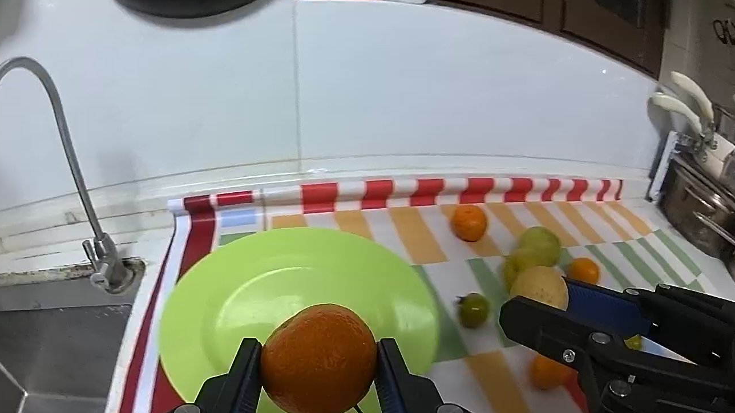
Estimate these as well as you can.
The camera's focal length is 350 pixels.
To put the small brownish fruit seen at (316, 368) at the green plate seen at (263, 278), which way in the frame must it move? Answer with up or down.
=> up
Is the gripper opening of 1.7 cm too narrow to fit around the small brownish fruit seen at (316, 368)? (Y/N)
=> Y
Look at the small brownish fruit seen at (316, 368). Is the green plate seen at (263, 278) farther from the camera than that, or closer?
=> farther
